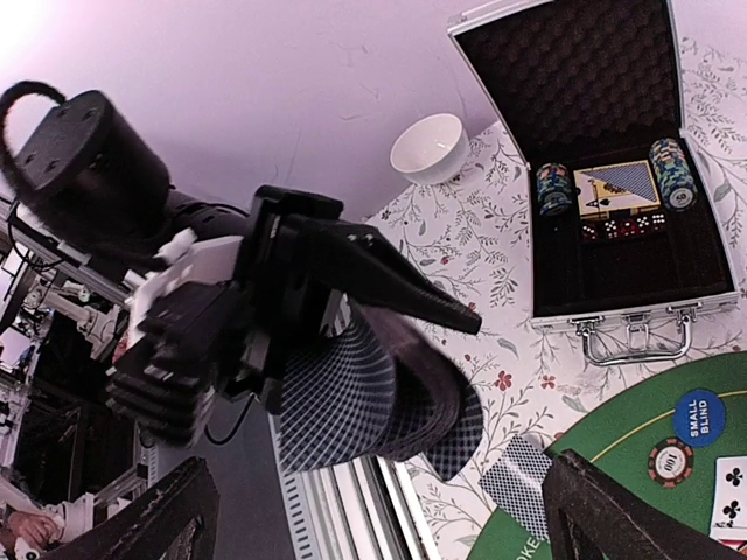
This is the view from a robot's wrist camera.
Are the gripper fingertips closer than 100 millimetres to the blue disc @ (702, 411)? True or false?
false
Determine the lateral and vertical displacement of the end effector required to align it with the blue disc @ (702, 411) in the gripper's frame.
right: 268 millimetres and down: 113 millimetres
